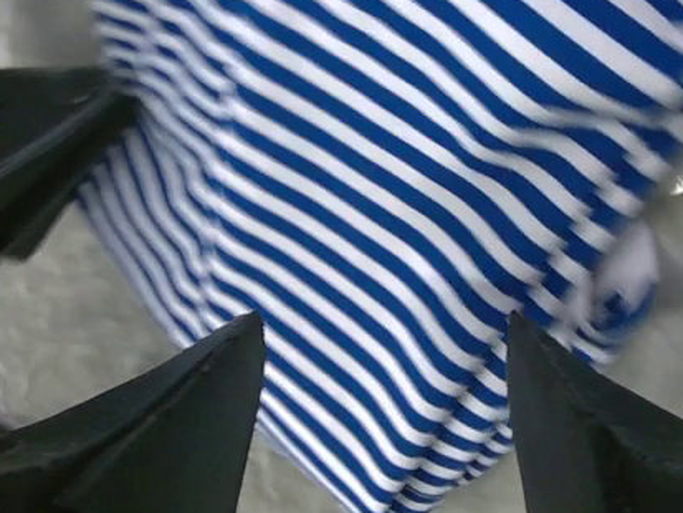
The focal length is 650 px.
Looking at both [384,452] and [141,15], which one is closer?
[384,452]

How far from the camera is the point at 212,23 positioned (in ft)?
0.673

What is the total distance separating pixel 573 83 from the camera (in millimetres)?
133

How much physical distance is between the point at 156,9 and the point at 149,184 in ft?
0.237

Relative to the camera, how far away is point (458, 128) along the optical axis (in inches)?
6.21

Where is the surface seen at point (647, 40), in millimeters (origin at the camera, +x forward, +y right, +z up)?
(123, 61, 43)

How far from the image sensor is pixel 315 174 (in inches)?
7.67

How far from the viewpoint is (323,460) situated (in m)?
0.227

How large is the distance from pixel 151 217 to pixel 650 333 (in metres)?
0.196

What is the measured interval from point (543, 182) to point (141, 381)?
9.9cm

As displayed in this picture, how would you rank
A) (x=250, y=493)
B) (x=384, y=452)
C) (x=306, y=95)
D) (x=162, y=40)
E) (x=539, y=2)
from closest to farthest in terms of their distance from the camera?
(x=539, y=2) < (x=306, y=95) < (x=384, y=452) < (x=162, y=40) < (x=250, y=493)

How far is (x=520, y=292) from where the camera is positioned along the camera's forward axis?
16.5 cm

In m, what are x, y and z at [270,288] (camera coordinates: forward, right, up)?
(0.222, -0.023, -0.011)

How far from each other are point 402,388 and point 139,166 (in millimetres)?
145

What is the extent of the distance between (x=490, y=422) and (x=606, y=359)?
4.0 cm

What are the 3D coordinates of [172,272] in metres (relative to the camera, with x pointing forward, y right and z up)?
(0.271, -0.068, -0.006)

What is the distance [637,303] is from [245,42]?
0.428 ft

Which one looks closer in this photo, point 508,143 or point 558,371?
point 558,371

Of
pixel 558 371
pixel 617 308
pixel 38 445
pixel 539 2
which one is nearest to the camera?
pixel 38 445

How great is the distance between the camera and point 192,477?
10.5cm

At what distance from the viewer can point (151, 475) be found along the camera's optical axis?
0.291ft

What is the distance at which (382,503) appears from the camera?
21.7cm

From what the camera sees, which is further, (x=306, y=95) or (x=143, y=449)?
(x=306, y=95)
